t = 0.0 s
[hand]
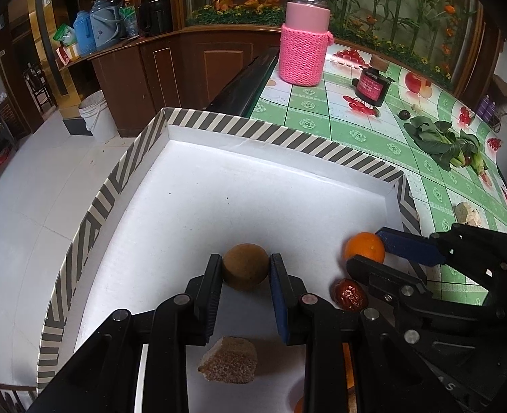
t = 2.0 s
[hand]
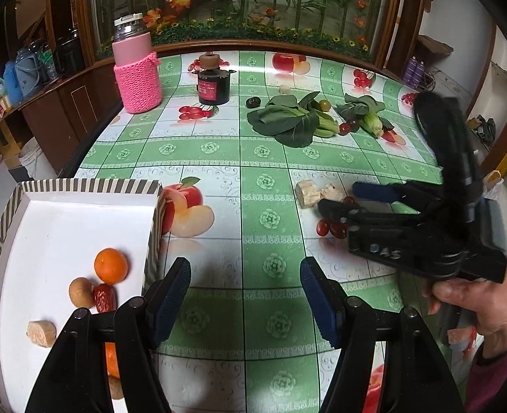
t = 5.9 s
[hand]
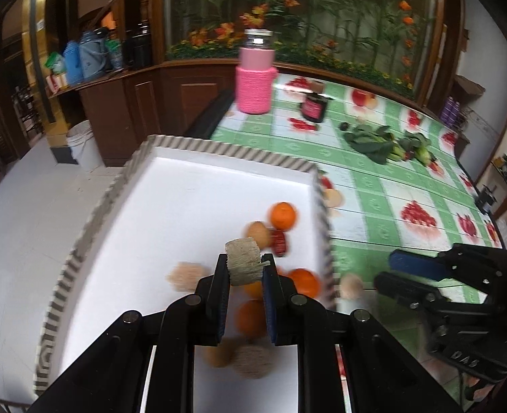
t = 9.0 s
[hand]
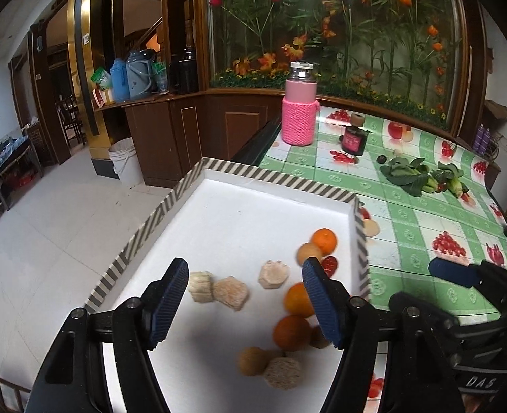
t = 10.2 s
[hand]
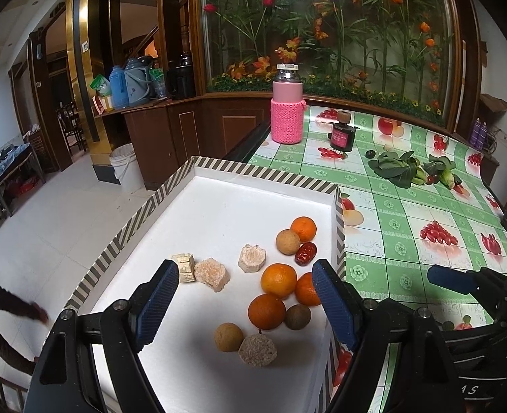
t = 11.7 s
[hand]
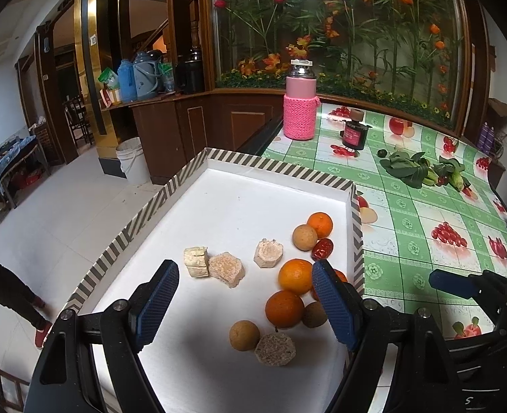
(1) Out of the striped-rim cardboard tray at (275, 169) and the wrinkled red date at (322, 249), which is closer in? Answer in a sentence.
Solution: The nearer one is the wrinkled red date.
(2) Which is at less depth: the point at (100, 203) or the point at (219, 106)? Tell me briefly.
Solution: The point at (219, 106), by the look of it.
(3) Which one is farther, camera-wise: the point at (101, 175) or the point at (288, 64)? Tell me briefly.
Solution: Looks like the point at (101, 175).
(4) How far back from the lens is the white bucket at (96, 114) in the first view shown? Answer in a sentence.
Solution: The white bucket at (96, 114) in the first view shown sits about 112.1 centimetres away.
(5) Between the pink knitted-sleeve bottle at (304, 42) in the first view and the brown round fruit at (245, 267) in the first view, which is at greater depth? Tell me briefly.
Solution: Probably the pink knitted-sleeve bottle.
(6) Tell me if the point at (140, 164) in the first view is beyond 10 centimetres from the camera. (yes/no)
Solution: Yes
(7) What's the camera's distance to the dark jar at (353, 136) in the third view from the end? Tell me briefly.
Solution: Roughly 40.8 centimetres.
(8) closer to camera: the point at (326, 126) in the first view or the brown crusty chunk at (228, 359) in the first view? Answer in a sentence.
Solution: That would be the brown crusty chunk at (228, 359) in the first view.
